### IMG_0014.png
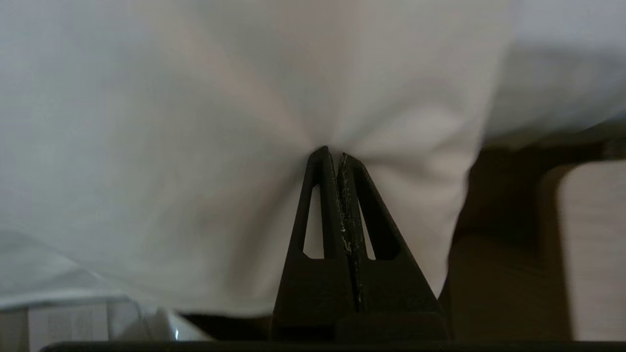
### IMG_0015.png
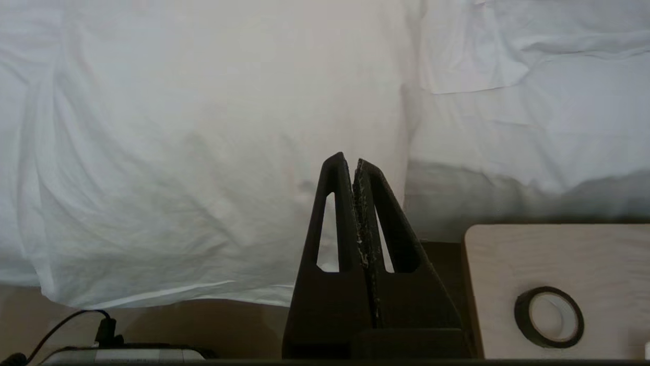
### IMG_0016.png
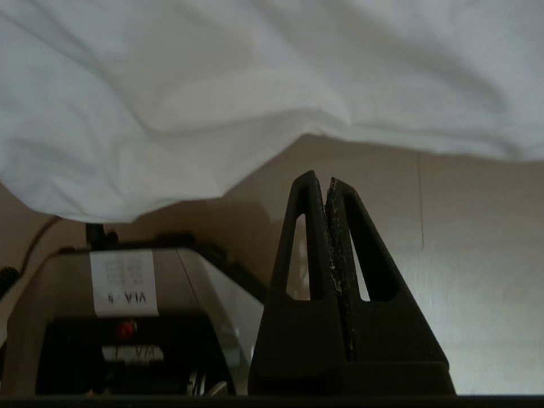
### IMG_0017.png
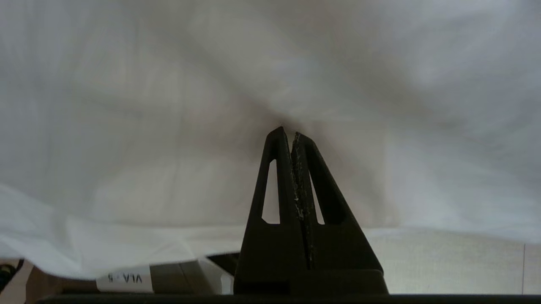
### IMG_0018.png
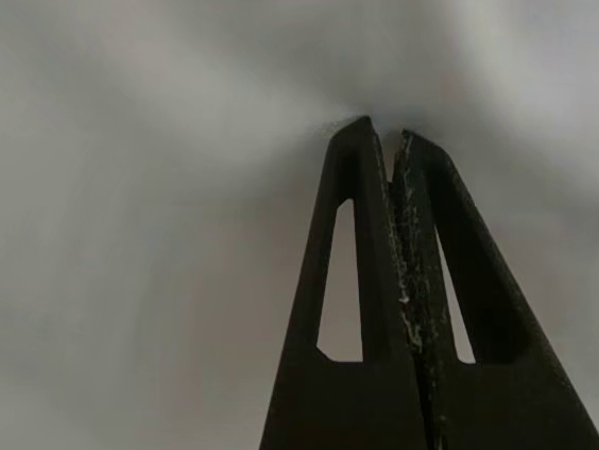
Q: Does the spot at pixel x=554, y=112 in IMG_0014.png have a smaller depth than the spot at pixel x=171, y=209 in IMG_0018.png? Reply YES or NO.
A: NO
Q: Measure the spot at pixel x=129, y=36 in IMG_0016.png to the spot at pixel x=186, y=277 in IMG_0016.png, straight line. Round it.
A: 39 cm
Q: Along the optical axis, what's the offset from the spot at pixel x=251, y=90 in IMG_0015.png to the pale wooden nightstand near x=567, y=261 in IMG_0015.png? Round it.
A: 7 cm
